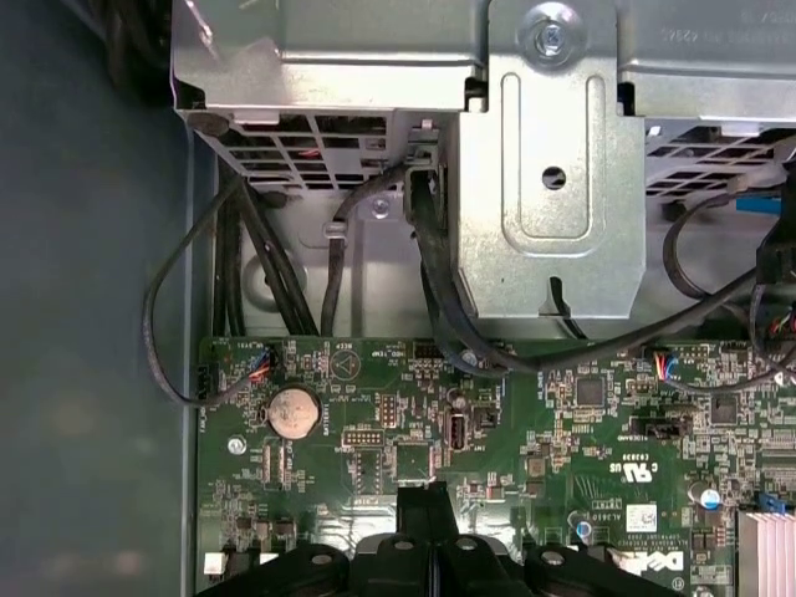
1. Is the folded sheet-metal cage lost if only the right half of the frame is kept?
No.
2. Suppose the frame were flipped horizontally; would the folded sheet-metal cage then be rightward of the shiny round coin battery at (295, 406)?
No.
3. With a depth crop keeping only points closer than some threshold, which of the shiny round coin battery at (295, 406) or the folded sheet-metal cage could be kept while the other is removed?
The folded sheet-metal cage.
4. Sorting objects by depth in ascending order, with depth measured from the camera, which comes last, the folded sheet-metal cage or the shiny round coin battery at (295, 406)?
The shiny round coin battery.
